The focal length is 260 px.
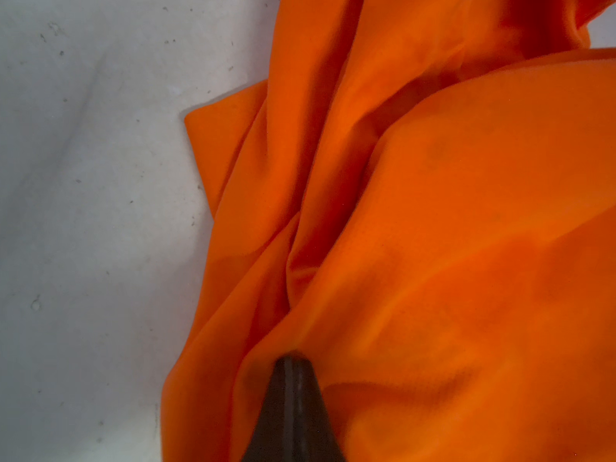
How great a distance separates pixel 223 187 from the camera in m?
0.110

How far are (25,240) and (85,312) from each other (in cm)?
3.7

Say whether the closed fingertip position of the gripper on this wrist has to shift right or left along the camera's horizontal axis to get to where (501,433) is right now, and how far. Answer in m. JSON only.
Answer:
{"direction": "right", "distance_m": 0.074}

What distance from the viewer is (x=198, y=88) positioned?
11.6 cm

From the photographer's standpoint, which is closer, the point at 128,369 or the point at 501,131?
the point at 501,131

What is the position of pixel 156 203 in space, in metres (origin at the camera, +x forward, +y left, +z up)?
(0.112, 0.067, 0.011)

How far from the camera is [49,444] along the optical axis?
10.2cm

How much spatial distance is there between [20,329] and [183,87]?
0.117m

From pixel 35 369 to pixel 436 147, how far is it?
0.170 meters

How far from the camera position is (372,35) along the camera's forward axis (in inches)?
3.48

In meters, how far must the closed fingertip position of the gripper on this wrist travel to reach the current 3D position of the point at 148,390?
0.068

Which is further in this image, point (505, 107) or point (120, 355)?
point (120, 355)

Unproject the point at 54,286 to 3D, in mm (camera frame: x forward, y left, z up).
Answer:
(104, 106, -22)

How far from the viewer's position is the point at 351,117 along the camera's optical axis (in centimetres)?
9.3

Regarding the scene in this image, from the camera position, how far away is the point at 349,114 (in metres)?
0.092

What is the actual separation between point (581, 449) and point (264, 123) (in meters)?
0.161

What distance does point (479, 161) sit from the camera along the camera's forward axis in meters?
0.079

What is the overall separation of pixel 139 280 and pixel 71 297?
27mm

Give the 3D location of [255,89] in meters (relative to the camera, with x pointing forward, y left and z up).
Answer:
(0.112, 0.023, 0.058)

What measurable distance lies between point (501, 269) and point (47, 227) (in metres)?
0.176

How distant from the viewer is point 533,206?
0.268ft

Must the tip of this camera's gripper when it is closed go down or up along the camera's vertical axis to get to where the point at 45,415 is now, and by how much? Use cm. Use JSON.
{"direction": "down", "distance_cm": 2.2}

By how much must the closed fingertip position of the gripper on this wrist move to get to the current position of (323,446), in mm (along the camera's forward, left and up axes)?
(-36, -7, 4)

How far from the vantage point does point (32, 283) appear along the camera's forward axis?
0.102 meters
